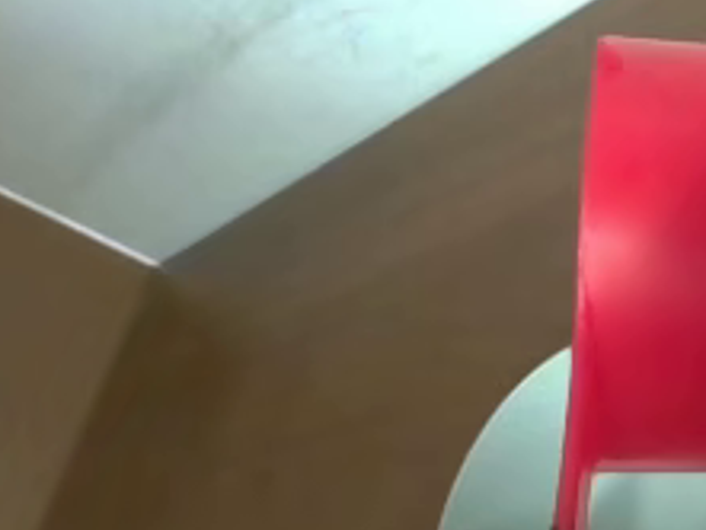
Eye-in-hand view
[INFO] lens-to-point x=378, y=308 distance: 0.665 m
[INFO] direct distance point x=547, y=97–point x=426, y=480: 0.237 m
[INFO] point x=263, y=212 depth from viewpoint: 0.944 m
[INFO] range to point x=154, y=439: 0.886 m
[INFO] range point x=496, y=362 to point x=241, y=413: 0.287 m
